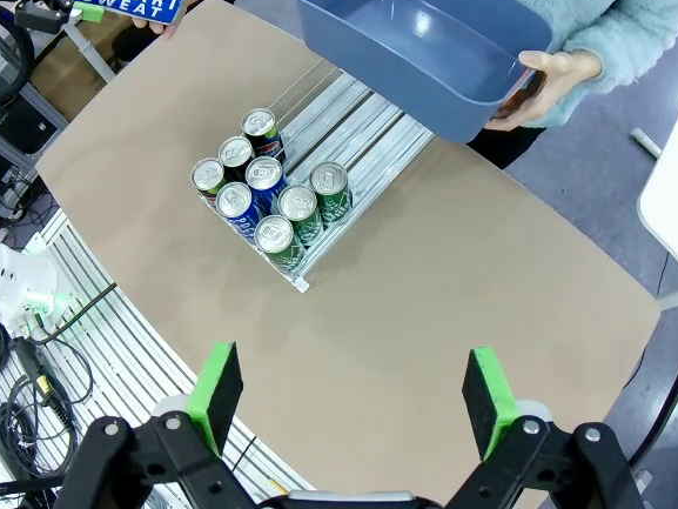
To pick up the green can at pixel (329, 179), how wide is it across?
A: 0.044m B: 0.026m C: 0.074m

A

